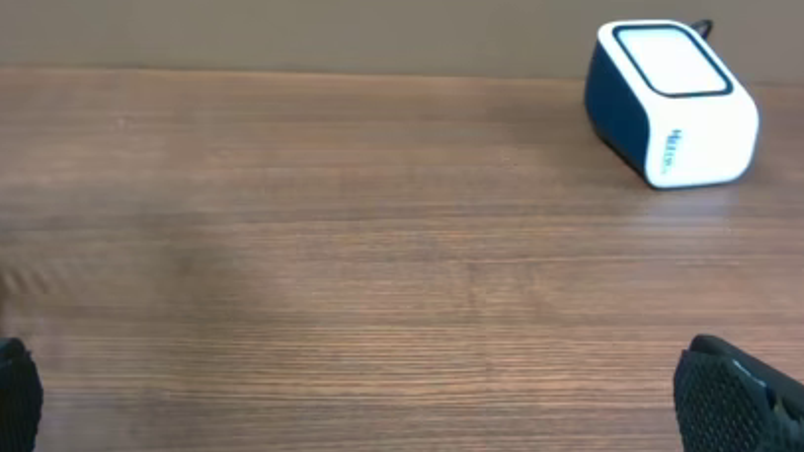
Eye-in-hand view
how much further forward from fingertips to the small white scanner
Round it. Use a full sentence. The forward distance from the fingertips along the gripper's axis to the small white scanner is 34 cm.
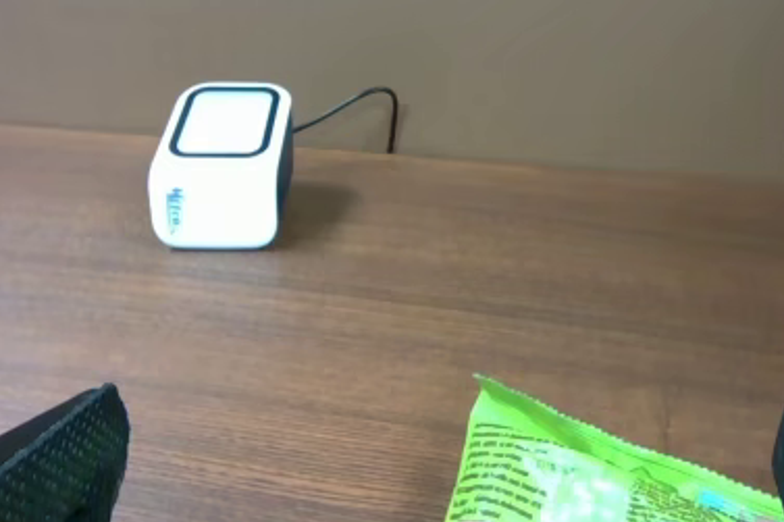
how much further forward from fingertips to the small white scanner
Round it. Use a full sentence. The forward distance from the fingertips along the gripper's axis to the small white scanner is 35 cm.
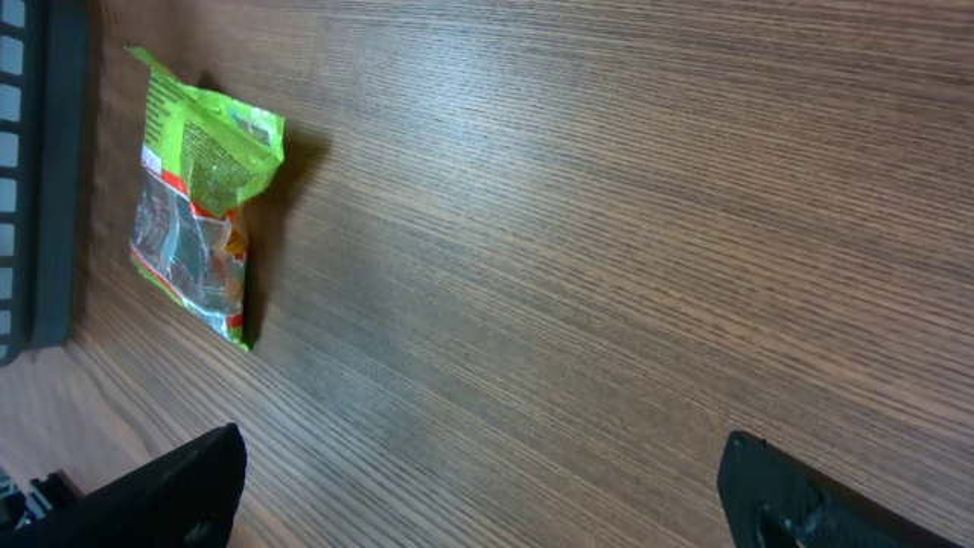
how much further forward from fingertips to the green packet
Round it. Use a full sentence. The forward distance from the fingertips along the gripper's axis to the green packet is 23 cm.
